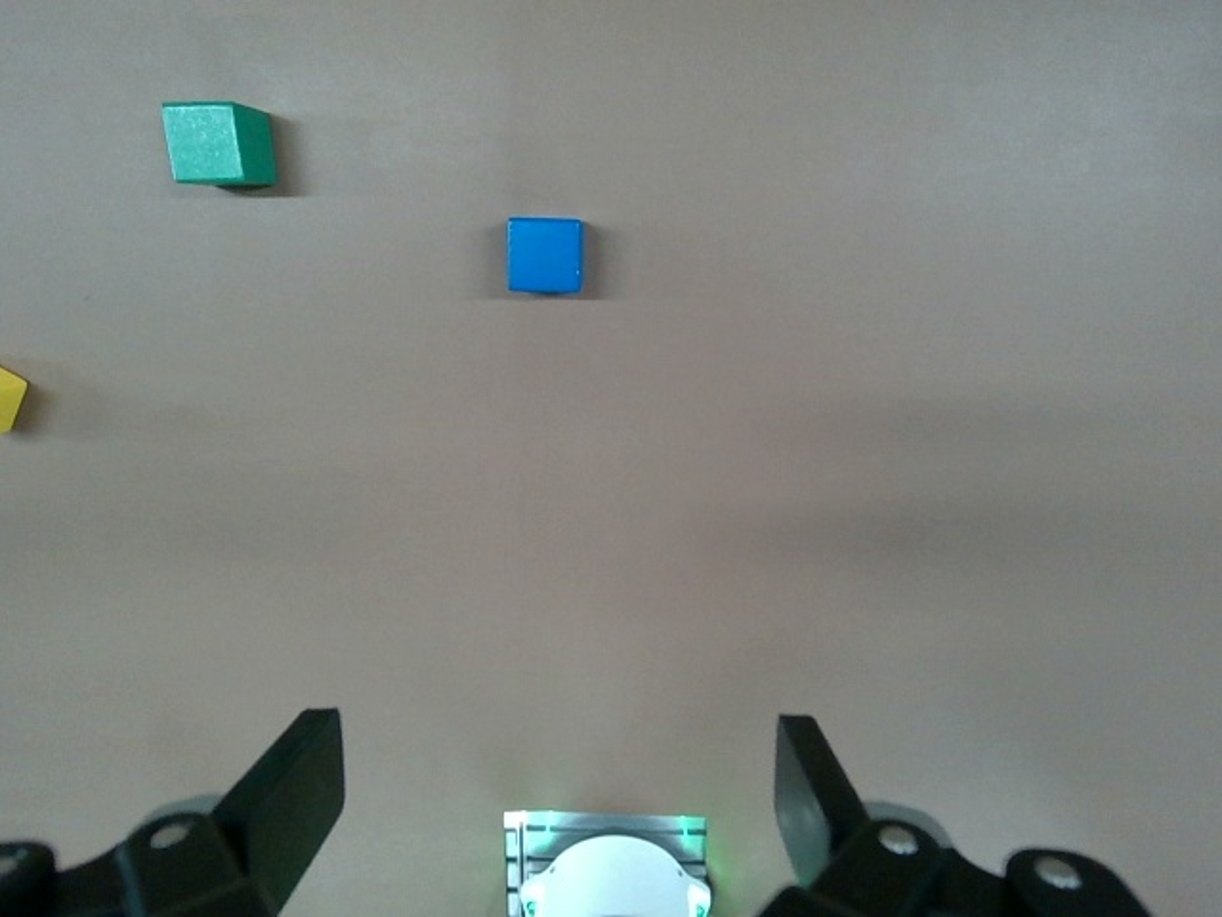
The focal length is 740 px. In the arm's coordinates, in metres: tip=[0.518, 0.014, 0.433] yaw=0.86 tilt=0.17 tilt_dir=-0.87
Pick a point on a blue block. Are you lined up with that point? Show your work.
Blue block: pixel (545, 247)
Spot straight below the gripper: (610, 384)
Error right in the picture ≈ -0.043 m
Error up in the picture ≈ 0.105 m
Picture right, in the arm's axes = (cos(yaw), sin(yaw)) = (cos(0.86), sin(0.86)) = (0.652, 0.758)
Picture up, in the arm's axes = (-sin(yaw), cos(yaw)) = (-0.758, 0.652)
Move = error right · picture right + error up · picture up = -0.043 · (0.652, 0.758) + 0.105 · (-0.758, 0.652) = (-0.108, 0.036) m
Target = tip + move = (0.518, 0.014) + (-0.108, 0.036) = (0.410, 0.050) m
Length of the move = √((-0.108)² + 0.036²) = 0.114 m
Lined up (within 0.02 m)? 0.114 ≥ 0.02, so no
